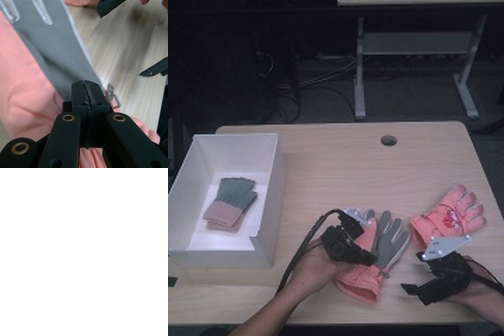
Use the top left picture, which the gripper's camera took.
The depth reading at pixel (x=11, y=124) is 98 millimetres.
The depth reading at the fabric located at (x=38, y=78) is 124 millimetres.
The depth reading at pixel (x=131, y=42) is 208 millimetres.
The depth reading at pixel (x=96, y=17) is 193 millimetres.
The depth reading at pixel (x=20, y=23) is 140 millimetres.
